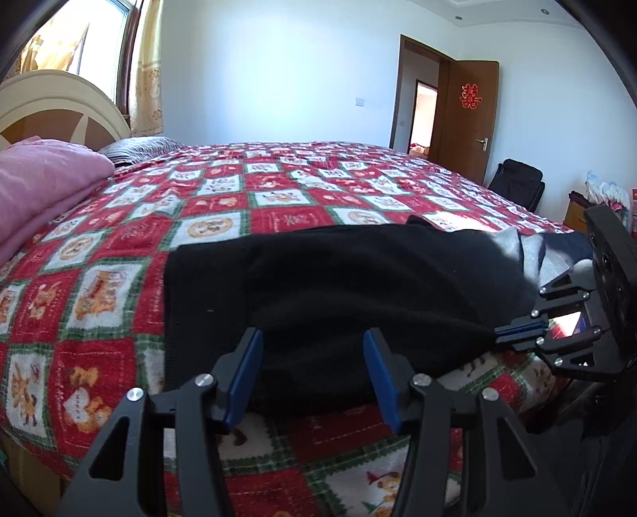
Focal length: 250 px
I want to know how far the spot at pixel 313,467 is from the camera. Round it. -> ~10 centimetres
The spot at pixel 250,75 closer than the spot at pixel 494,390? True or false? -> false
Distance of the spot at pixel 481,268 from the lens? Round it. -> ~22 centimetres
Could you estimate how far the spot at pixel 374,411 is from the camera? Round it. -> ~13 centimetres
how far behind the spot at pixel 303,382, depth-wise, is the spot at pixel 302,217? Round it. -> ~17 centimetres
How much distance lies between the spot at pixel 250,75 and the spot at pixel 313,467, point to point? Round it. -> ~255 centimetres
